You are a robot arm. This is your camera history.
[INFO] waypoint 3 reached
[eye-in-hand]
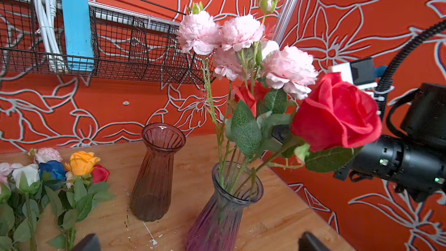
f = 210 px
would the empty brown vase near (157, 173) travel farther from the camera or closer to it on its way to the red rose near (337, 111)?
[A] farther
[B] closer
[B] closer
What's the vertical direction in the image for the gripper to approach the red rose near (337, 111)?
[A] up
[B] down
[A] up
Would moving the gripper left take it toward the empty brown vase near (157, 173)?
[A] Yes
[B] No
[A] Yes
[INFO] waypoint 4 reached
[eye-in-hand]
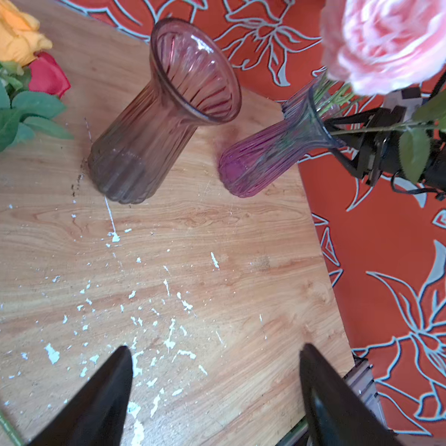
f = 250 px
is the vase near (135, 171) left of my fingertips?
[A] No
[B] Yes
[B] Yes
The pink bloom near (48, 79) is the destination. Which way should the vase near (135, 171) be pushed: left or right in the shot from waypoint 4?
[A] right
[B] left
[B] left
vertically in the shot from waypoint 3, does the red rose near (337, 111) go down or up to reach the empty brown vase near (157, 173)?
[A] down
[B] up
[A] down
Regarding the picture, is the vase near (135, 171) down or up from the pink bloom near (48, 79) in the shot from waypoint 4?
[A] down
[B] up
[A] down
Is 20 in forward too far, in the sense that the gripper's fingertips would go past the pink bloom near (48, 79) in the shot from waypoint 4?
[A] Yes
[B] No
[A] Yes
